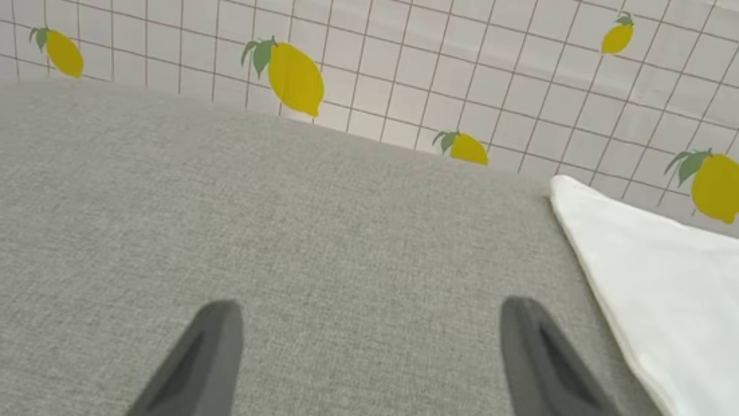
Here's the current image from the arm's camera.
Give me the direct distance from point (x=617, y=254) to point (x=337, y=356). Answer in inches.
6.5 in
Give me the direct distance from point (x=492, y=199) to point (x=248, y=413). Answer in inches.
7.9 in
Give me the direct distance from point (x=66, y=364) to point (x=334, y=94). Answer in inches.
29.1 in
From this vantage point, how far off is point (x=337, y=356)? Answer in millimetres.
221 mm
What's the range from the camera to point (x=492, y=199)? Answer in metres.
0.353 m
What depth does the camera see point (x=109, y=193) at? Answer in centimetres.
29.0 cm
